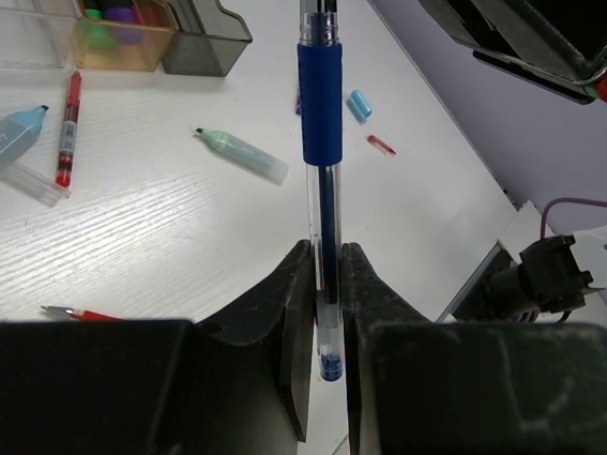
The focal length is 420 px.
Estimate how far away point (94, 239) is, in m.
0.321
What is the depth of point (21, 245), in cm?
29.0
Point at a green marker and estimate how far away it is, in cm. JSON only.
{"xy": [225, 143], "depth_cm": 42.6}
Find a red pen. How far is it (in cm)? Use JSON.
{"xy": [67, 141], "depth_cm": 33.5}
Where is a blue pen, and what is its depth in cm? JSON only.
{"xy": [319, 50], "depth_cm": 9.2}
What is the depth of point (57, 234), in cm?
30.7
